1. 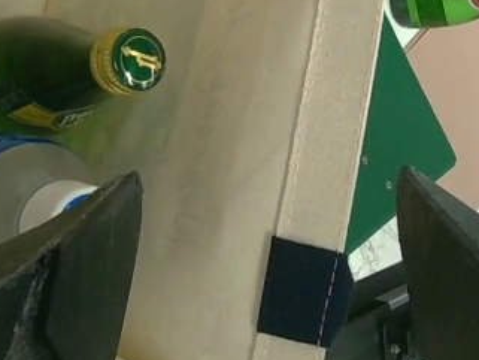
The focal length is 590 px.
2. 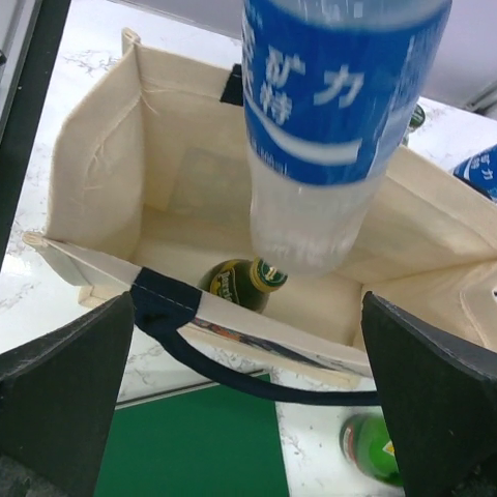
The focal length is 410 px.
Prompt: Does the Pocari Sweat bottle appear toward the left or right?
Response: right

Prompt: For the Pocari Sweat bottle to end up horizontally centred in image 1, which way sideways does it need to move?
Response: right

